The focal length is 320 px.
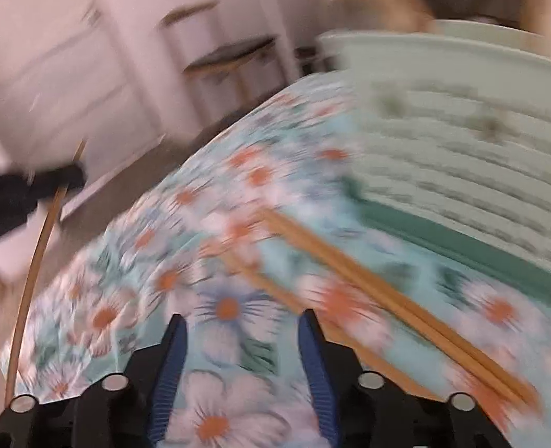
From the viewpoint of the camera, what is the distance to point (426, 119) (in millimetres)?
157

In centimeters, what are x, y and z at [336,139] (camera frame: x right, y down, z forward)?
(6.1, -8.3, 30.7)

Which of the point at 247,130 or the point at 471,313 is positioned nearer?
the point at 471,313

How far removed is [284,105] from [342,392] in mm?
416

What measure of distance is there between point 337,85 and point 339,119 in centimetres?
11.7

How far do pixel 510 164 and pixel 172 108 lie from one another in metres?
1.743

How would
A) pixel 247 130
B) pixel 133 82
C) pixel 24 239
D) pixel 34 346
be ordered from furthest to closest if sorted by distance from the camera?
1. pixel 133 82
2. pixel 24 239
3. pixel 247 130
4. pixel 34 346

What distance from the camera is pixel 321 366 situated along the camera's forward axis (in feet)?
0.280

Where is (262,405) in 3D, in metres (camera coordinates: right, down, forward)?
(-0.005, 0.096, 0.152)

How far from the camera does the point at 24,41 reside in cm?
106.0

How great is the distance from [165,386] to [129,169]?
1847mm

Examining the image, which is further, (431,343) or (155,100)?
(155,100)

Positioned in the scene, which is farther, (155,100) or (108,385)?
(155,100)

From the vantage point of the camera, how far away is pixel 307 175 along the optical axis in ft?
0.899

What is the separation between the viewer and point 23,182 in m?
0.165

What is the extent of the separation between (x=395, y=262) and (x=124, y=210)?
1.412 meters

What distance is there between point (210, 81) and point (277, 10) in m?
0.632

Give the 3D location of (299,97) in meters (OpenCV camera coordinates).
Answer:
(0.038, -0.184, 0.443)

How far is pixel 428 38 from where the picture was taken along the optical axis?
0.405 feet

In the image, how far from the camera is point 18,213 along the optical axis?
0.645 ft

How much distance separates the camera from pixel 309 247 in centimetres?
22.9

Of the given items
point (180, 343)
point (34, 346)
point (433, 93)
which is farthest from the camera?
point (34, 346)

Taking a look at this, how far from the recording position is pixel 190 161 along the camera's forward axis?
403 millimetres
